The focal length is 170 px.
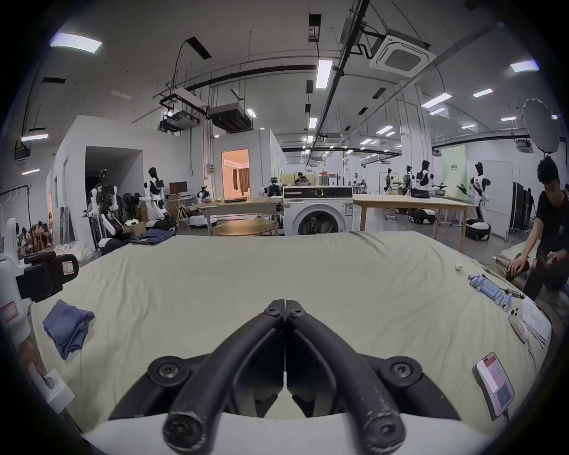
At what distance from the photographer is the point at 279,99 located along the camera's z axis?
6.37 m

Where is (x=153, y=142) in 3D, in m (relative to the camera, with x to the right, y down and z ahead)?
(-4.010, -2.603, 3.711)

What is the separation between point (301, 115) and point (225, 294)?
365.61 inches

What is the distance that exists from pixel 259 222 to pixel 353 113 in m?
8.76

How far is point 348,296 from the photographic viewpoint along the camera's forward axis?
40.2 centimetres

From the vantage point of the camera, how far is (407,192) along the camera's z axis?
4.24 meters

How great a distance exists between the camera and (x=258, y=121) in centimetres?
794.1

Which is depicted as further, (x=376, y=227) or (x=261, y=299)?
(x=376, y=227)

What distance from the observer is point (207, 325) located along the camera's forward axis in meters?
0.31

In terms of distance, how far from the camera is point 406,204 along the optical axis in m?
1.25

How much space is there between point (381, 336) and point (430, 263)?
0.46m

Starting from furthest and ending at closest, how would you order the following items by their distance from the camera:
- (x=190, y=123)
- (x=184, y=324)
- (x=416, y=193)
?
(x=190, y=123)
(x=416, y=193)
(x=184, y=324)

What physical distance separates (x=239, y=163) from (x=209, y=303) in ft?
22.99

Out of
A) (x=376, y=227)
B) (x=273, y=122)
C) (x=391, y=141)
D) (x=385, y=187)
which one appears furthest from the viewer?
(x=273, y=122)

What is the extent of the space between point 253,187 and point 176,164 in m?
3.02

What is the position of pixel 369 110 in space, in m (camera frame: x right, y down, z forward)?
(4.522, -6.259, 6.787)

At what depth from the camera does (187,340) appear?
261 mm

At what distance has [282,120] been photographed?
7.78 meters

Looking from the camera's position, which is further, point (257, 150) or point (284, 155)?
point (284, 155)

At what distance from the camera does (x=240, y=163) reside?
6546 millimetres

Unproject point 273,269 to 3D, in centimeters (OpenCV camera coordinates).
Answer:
(-3.6, 14.7, 58.0)

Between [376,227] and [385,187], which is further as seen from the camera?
[385,187]

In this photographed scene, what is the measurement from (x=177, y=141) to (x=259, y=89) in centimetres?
391.8
